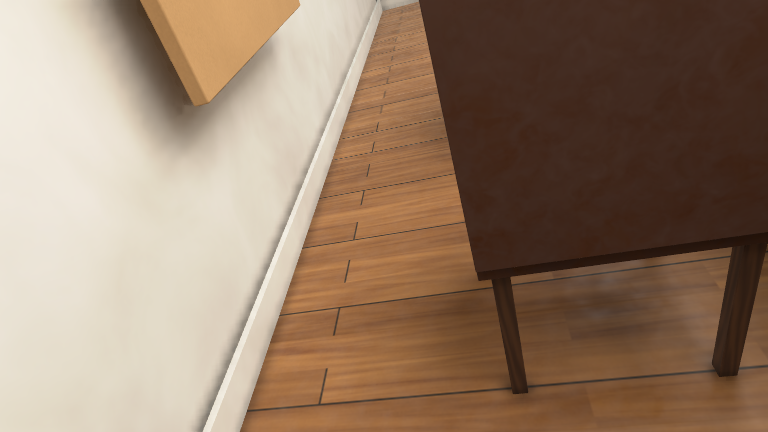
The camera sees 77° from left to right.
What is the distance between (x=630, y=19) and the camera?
1.923 feet

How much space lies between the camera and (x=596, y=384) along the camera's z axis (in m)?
1.069

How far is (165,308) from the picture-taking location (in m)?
1.083

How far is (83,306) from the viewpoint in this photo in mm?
874

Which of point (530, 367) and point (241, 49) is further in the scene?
point (241, 49)

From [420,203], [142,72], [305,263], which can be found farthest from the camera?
[420,203]

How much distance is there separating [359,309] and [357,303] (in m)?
0.028

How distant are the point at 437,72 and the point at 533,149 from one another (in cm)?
18.0

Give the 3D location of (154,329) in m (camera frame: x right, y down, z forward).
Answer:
(-0.490, 0.242, 1.039)

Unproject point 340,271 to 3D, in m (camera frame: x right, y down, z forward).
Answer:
(-0.145, 0.185, 1.624)

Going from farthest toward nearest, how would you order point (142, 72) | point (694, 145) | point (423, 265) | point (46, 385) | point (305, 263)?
point (305, 263)
point (423, 265)
point (142, 72)
point (46, 385)
point (694, 145)

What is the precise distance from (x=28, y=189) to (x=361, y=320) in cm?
87.4

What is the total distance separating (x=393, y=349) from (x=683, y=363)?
670mm

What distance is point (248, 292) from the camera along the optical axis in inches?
56.90

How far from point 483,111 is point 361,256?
41.42 inches

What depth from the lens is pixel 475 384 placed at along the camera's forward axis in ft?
3.764

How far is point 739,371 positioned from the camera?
1.011m

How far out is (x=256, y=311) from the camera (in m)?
1.397

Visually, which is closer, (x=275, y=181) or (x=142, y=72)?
(x=142, y=72)

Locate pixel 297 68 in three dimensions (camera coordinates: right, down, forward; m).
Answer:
(-0.389, -0.663, 2.188)

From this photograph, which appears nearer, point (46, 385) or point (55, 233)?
point (46, 385)

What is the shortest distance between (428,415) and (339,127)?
173.8 cm

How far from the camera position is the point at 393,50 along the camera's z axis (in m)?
3.536
